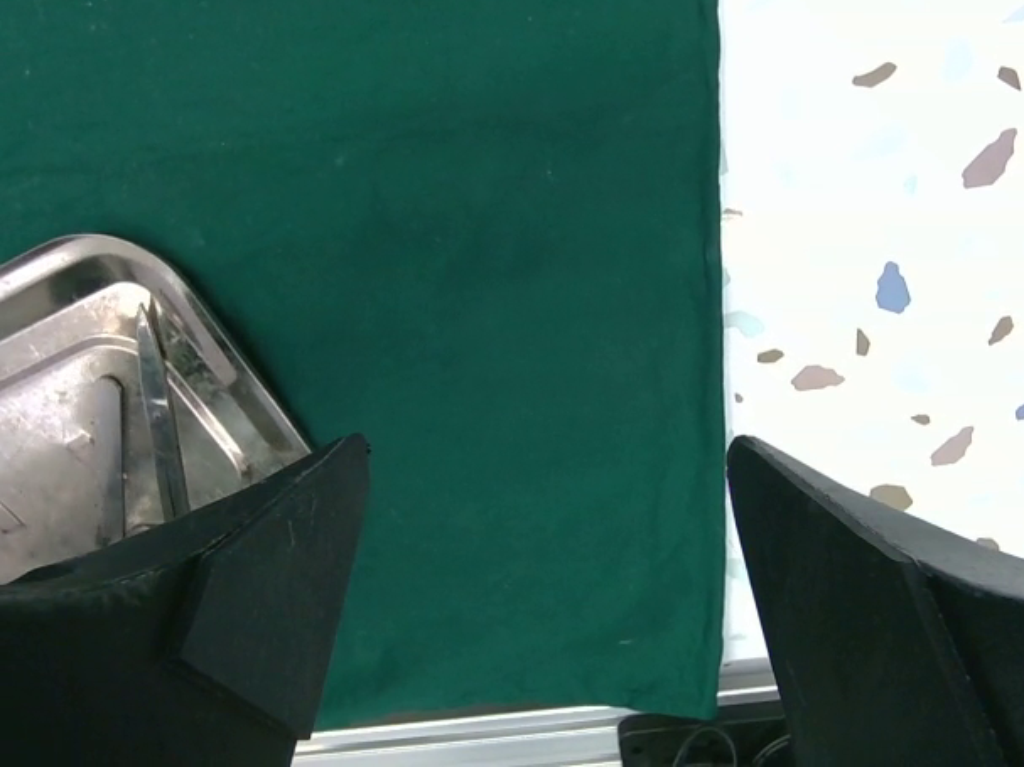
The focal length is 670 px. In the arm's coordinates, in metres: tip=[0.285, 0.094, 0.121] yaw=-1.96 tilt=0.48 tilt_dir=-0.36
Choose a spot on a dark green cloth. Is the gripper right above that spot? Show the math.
Dark green cloth: at (425, 172)
Spot straight below the gripper: (555, 306)
Offset right in the image ≈ -0.045 m
Offset up in the image ≈ 0.050 m
Image right, in the arm's axes = (cos(yaw), sin(yaw)) = (cos(-1.96), sin(-1.96)) = (-0.379, -0.925)
Image up, in the arm's axes = (-sin(yaw), cos(yaw)) = (0.925, -0.379)
Move = offset right × image right + offset up × image up = -0.045 × (-0.379, -0.925) + 0.050 × (0.925, -0.379) = (0.063, 0.023) m
Goal = tip + move = (0.285, 0.094) + (0.063, 0.023) = (0.348, 0.117) m
Length of the move = √(0.063² + 0.023²) = 0.067 m
Lined up (within 0.02 m)? 0.067 ≥ 0.02, so no
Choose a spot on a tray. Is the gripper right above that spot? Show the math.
Tray: at (80, 472)
Spot straight below the gripper: (555, 306)
Offset right in the image ≈ -0.207 m
Offset up in the image ≈ -0.075 m
Image right, in the arm's axes = (cos(yaw), sin(yaw)) = (cos(-1.96), sin(-1.96)) = (-0.379, -0.925)
Image up, in the arm's axes = (-sin(yaw), cos(yaw)) = (0.925, -0.379)
Move = offset right × image right + offset up × image up = -0.207 × (-0.379, -0.925) + (-0.075) × (0.925, -0.379) = (0.009, 0.220) m
Goal = tip + move = (0.285, 0.094) + (0.009, 0.220) = (0.294, 0.314) m
Length of the move = √(0.009² + 0.220²) = 0.220 m
Lined up (within 0.02 m)? 0.220 ≥ 0.02, so no
